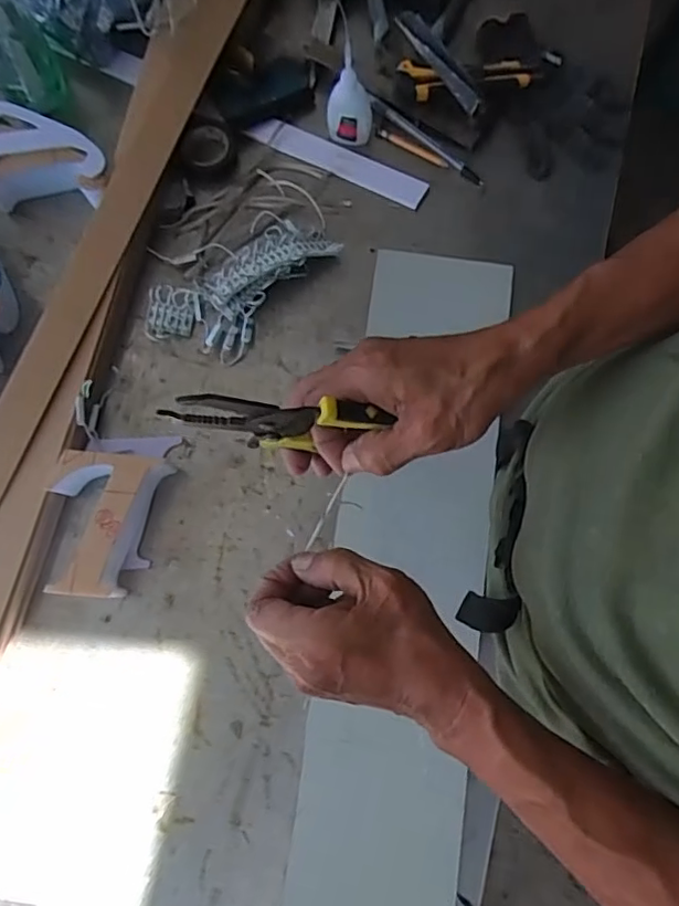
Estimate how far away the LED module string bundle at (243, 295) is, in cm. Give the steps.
Edges: (146, 333), (342, 246)
Real span across the view ≈ 20.9 cm
Span in the image = √((342 − 146)² + (333 − 246)²) = 214 px
Focal length ≈ 630 px
Distance from the camera = focal length × real span / span in the image = 630 × 20.9 / 214 = 61.5 cm
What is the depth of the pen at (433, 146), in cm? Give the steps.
Edges: (370, 98), (483, 182)
Real span across the view ≈ 14.7 cm
Span in the image = √((483 − 370)² + (182 − 98)²) = 141 px
Distance from the camera = focal length × real span / span in the image = 630 × 14.7 / 141 = 65.7 cm
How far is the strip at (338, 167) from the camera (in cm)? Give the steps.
Edges: (257, 126), (424, 198)
Real span across the view ≈ 19.1 cm
Span in the image = √((424 − 257)² + (198 − 126)²) = 182 px
Distance from the camera = focal length × real span / span in the image = 630 × 19.1 / 182 = 66.1 cm
